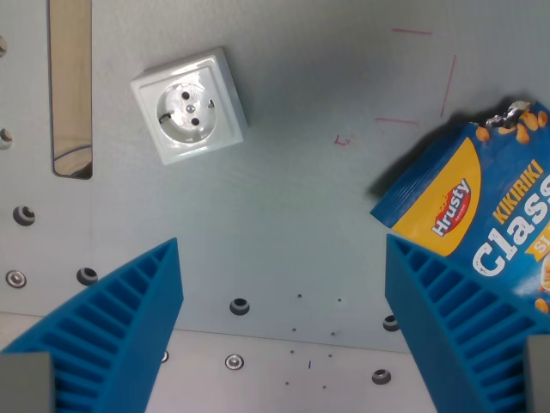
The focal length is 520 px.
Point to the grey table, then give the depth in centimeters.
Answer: 326,172, 42 cm
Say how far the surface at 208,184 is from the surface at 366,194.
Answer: 13 cm.
